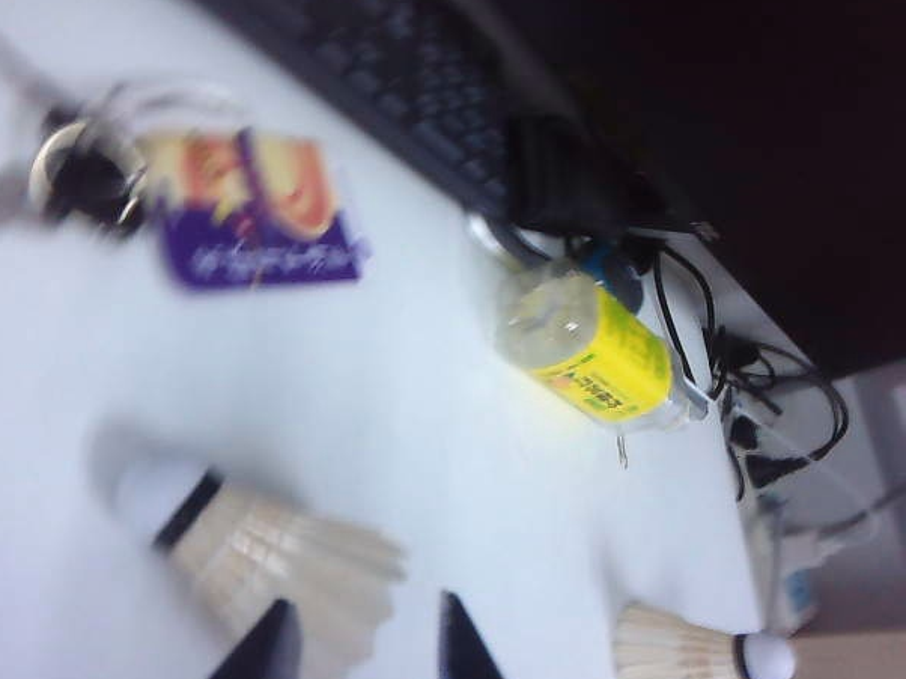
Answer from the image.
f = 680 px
Estimate the left/right move needed to align the gripper with the purple card at (250, 219). 2.7 inches to the left or so.
How far does the hand need to go straight ahead to be even with the black keyboard at (381, 70)? Something like 11.8 inches.
From the tips of the fingers, how far forward along the approach axis is the purple card at (250, 219)? 7.8 inches more.
Compute the distance from the fingertips to the yellow-labelled bottle at (598, 350). Looks like 11.7 inches.
